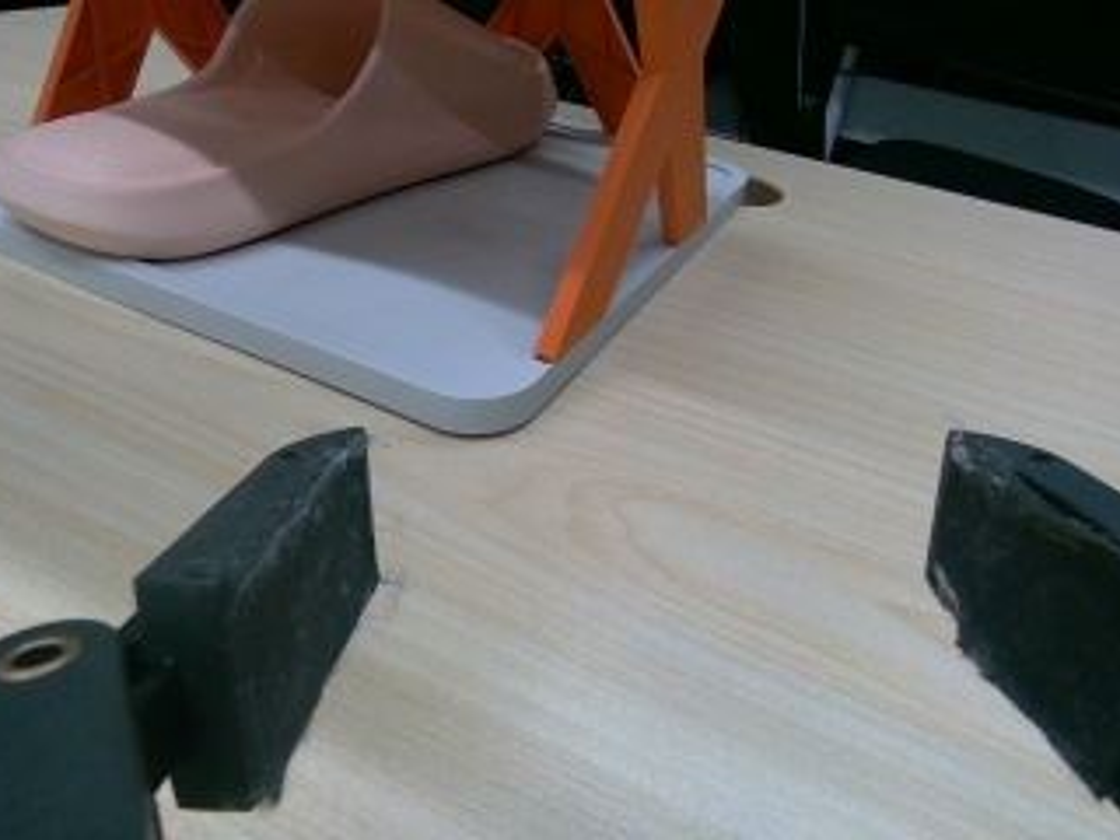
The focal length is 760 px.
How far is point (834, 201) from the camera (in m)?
0.405
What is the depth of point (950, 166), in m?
1.192
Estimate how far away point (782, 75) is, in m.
2.063
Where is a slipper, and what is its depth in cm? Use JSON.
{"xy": [355, 96], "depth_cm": 29.5}
